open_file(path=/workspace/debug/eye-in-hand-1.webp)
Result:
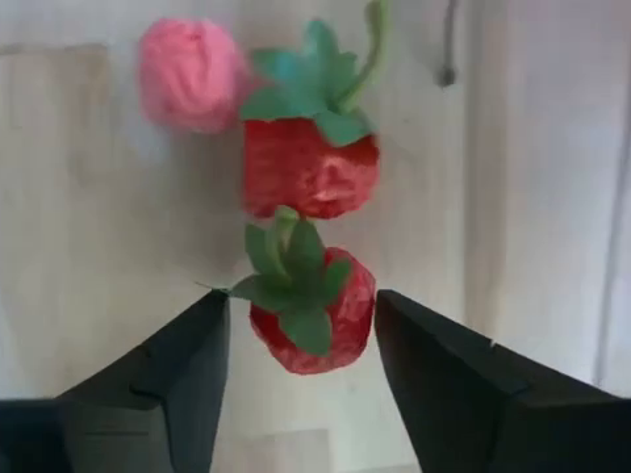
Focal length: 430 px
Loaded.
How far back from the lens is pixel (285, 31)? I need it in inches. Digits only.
4.2
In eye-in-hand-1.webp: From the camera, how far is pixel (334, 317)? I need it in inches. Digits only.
3.7
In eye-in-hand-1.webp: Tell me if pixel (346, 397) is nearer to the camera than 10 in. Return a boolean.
True
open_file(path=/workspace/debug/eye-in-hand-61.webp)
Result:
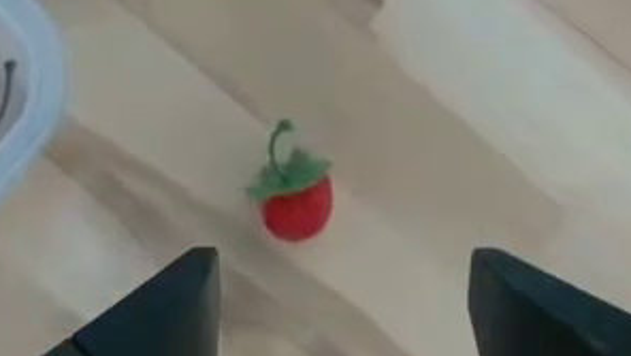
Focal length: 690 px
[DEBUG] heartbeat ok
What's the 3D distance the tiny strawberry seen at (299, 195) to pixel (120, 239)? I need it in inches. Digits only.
2.4
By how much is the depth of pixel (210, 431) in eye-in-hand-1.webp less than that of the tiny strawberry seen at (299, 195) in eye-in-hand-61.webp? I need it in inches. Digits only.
5.7
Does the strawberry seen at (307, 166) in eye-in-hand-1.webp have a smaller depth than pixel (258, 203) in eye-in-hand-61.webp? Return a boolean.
True
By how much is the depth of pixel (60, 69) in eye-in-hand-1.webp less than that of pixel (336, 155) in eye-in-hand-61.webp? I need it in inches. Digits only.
5.4
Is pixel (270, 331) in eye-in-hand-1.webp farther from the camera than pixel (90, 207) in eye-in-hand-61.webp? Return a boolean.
False
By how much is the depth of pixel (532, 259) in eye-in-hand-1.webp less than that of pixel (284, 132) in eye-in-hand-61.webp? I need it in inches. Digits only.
4.1
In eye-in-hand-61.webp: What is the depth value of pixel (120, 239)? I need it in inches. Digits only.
9.1
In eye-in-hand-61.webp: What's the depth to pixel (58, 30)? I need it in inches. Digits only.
8.8
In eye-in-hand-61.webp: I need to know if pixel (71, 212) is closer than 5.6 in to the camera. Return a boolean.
False
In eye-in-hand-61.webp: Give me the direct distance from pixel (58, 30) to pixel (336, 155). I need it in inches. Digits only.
4.0
